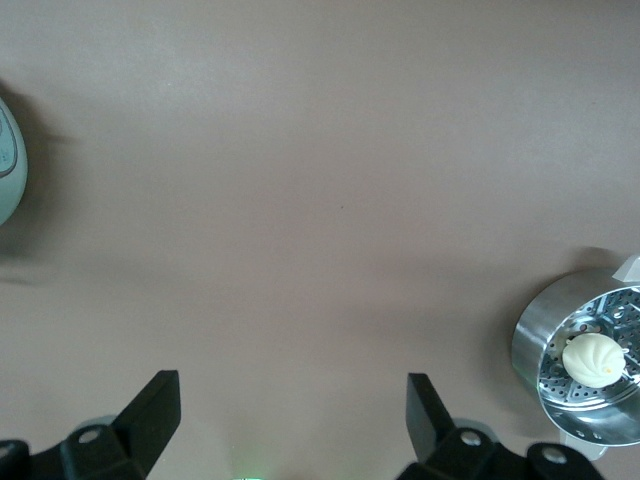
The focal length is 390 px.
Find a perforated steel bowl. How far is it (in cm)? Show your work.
Location: (592, 415)
Endpoints: (576, 273), (576, 437)
Size in the image = 437 - 273 = 164 px
Actual size ~ 24.0 cm
Depth = focal length * actual size / size in the image = 390 * 24.0 / 164 = 57.1 cm
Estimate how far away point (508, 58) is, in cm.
49.6
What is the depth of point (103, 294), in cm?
57.0
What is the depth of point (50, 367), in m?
0.598
